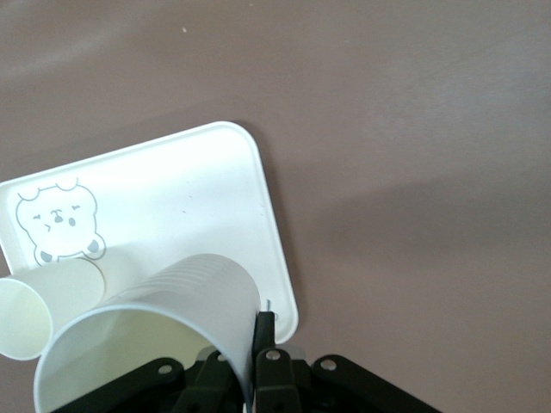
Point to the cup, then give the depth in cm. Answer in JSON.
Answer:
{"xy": [147, 335], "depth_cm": 16.3}

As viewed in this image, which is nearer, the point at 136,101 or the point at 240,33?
the point at 240,33

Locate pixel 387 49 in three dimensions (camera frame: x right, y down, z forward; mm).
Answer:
(91, -131, 274)

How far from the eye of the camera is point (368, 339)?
1.053 ft

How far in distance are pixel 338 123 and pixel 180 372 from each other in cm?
23.9

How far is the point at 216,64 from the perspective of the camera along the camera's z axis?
0.301 meters

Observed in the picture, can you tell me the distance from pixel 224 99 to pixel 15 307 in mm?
271

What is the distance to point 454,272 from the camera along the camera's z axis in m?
0.296

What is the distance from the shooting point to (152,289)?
122 millimetres

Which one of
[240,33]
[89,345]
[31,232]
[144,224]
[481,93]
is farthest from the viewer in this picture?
[31,232]

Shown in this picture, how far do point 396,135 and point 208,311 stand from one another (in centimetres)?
23.2

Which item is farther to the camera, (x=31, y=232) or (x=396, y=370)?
(x=31, y=232)

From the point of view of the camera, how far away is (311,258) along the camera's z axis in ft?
1.042

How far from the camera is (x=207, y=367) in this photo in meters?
0.111

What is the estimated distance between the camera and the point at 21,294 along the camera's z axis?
0.993 feet

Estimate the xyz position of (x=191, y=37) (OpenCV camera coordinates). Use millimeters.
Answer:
(-78, -155, 301)

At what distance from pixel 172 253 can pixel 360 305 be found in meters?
0.194

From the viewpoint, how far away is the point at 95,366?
5.37 inches
